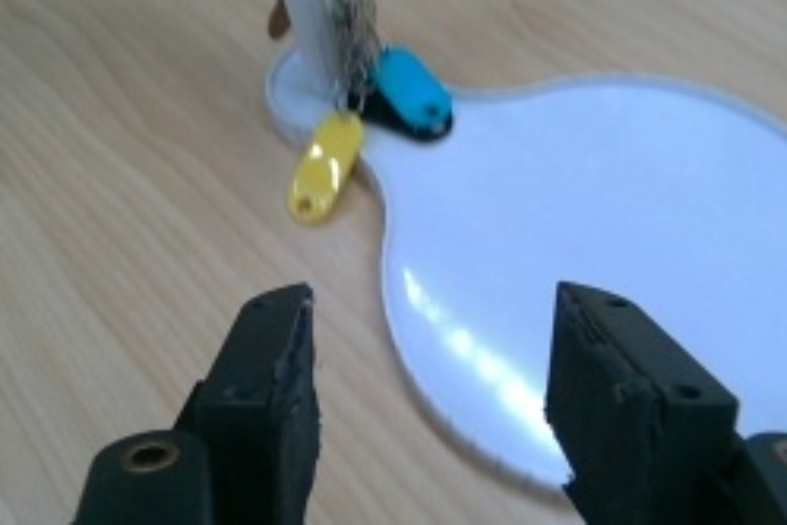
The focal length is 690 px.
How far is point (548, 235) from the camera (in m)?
0.251
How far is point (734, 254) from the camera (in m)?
0.238
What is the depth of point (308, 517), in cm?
23.0
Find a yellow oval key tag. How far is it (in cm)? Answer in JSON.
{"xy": [320, 172], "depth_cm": 27.9}
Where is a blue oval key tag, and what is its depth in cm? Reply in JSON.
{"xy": [412, 96], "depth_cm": 27.8}
